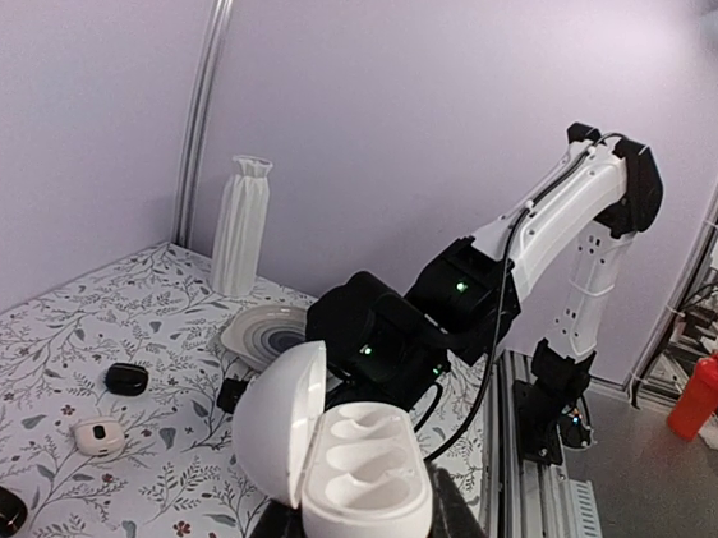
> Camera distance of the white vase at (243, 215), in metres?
0.689 m
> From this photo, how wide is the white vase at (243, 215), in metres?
0.078 m
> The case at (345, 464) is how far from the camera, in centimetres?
7.8 cm
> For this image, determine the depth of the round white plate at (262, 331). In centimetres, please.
65.5 cm
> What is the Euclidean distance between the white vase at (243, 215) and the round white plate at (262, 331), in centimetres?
19.1 cm
